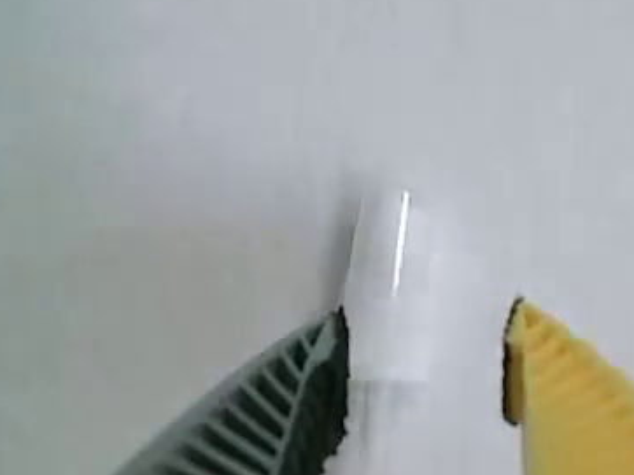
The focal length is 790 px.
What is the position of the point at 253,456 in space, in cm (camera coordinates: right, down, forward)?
(-0.8, 2.6, 9.9)

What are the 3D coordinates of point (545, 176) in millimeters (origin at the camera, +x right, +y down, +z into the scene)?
(52, -14, 177)

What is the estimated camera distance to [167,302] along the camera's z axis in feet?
0.612

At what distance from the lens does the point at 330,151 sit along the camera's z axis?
186 mm

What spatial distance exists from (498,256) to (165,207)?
0.078 metres

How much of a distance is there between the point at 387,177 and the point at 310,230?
22 millimetres

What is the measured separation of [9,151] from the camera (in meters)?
0.194

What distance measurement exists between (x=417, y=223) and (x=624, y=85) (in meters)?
0.058

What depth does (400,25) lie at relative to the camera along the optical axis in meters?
0.186

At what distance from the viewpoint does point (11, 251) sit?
0.629 feet

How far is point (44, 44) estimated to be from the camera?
0.636 ft

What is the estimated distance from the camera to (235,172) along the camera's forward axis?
0.187 metres

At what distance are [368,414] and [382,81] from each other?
0.076 metres

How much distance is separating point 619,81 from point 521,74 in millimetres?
23

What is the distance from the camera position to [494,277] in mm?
176

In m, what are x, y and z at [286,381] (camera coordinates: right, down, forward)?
(-0.004, 0.021, 0.118)

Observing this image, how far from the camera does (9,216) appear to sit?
19.3 cm

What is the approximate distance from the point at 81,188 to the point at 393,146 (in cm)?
7.3
